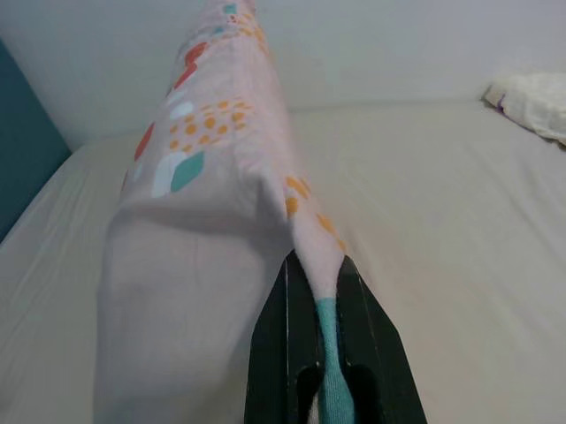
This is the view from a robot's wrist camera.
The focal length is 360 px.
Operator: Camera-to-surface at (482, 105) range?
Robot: Roughly 86.4cm from the viewpoint.
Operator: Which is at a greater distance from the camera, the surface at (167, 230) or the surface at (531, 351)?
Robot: I think the surface at (531, 351).
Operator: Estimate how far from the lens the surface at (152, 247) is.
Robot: It's 14.3cm away.
